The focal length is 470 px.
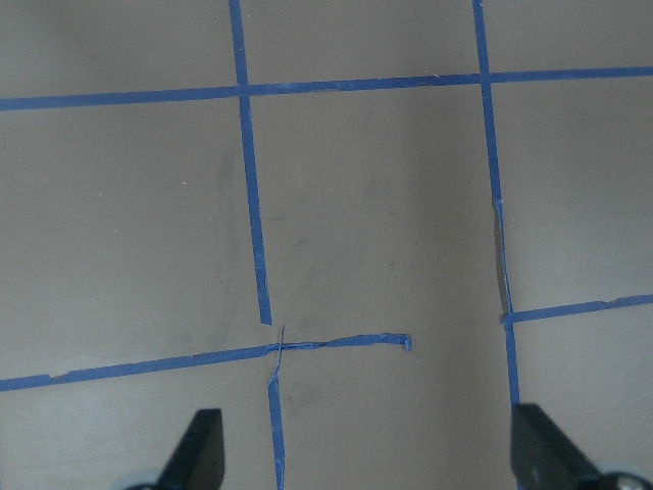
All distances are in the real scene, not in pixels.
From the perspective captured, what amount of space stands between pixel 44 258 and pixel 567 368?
505 millimetres

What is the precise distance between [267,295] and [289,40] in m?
0.235

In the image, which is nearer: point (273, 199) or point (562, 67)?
point (273, 199)

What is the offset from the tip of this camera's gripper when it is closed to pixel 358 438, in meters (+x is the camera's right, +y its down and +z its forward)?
(0.017, 0.124, 0.287)

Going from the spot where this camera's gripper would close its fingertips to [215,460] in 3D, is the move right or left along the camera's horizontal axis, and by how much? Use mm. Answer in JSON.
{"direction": "left", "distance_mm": 45}

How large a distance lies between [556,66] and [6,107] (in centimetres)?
51.1

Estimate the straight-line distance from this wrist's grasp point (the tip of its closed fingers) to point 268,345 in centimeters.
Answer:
28.4

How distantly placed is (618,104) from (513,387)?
30.8 centimetres

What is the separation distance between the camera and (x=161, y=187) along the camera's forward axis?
0.419 metres

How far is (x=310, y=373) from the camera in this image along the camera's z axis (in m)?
0.440

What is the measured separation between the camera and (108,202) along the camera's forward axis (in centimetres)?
41.3

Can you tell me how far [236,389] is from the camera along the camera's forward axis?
43.1cm

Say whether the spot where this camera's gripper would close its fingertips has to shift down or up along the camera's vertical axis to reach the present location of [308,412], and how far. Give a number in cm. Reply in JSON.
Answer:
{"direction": "down", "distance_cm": 9.7}

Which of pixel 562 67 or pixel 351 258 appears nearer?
pixel 351 258

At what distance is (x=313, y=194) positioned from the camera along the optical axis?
0.439 metres

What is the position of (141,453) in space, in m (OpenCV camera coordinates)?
(-0.166, 0.184, 0.419)

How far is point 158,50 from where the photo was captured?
1.367 ft

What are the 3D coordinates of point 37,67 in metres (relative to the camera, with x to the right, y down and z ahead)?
(-0.248, -0.153, 0.402)

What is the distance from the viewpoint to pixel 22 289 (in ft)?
1.324

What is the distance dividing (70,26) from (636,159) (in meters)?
0.555

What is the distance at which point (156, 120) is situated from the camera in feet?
1.369

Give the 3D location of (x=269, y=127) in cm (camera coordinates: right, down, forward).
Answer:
(-5.3, -10.9, 43.2)

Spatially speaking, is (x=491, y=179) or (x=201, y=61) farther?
(x=491, y=179)

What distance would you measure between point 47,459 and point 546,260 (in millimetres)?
497

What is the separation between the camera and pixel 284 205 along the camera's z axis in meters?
0.435
